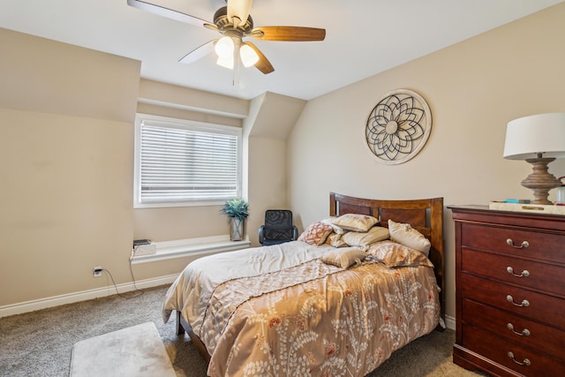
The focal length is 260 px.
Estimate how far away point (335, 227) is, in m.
3.068
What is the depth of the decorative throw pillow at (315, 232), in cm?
301.8
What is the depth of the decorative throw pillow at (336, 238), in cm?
287.1
